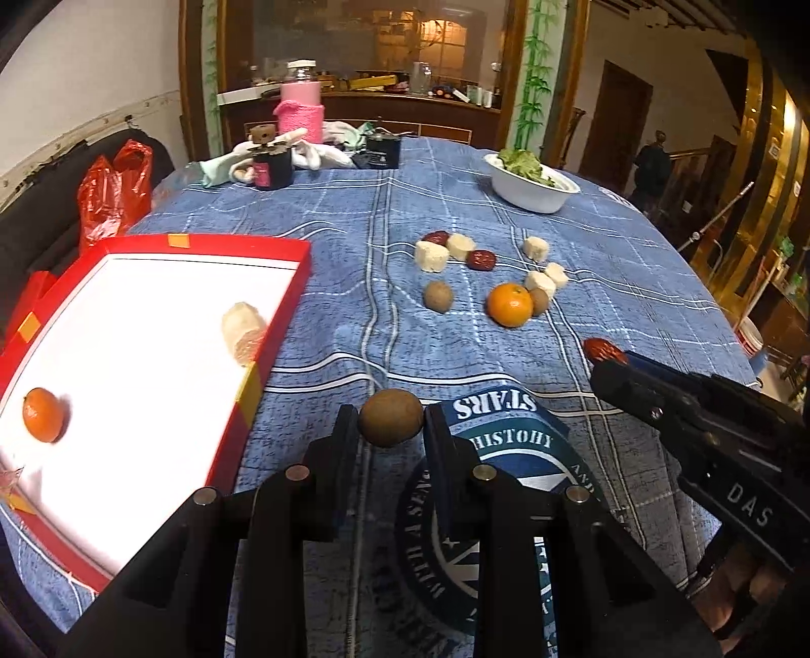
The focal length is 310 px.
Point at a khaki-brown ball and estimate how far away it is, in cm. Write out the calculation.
Location: (392, 414)
Endpoints: (379, 391), (401, 442)
Span in the image = √((401 − 379)² + (442 − 391)²) = 56 px
Physical span ≈ 2.2 cm
Depth = focal length × physical span ÷ span in the image = 310 × 2.2 ÷ 56 = 12.2 cm
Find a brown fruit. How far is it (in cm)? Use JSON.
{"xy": [479, 259], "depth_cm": 26.3}
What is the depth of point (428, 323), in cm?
21.5
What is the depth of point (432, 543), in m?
0.117
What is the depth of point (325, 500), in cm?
7.3
